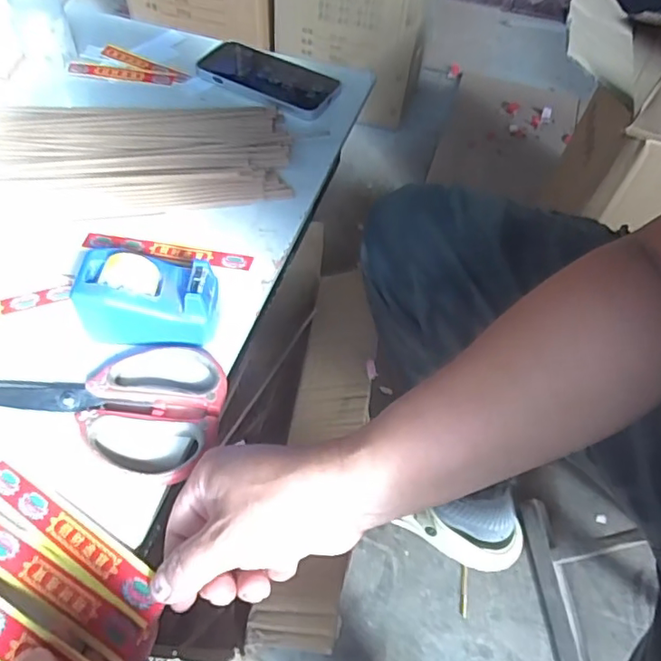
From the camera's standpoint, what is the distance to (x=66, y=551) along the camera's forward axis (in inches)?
13.48

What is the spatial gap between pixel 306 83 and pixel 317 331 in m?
0.285

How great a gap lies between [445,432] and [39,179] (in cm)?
42.3

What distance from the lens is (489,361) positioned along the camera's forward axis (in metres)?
0.327

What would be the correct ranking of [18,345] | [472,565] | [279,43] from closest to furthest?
1. [18,345]
2. [472,565]
3. [279,43]

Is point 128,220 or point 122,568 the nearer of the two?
point 122,568

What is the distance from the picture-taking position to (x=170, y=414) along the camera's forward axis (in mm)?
392

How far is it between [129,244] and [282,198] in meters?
0.144

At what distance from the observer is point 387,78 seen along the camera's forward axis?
4.023 feet

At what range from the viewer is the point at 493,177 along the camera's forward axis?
1.279 metres

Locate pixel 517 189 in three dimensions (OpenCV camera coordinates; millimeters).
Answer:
(425, -321, 1261)

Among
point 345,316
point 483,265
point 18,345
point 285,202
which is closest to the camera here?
point 18,345

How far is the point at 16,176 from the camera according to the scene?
0.499 metres

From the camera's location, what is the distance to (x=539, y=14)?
5.234ft

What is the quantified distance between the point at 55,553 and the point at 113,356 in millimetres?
140

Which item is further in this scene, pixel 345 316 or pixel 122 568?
pixel 345 316

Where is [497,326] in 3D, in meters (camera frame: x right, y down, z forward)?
(0.105, -0.003, 0.351)

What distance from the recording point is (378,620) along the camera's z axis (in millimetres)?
724

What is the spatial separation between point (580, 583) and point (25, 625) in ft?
2.342

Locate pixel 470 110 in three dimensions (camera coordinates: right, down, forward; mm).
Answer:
(342, -537, 1350)

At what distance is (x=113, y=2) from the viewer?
1.568 meters

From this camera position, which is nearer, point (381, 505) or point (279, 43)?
point (381, 505)

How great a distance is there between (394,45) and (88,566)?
1.140m
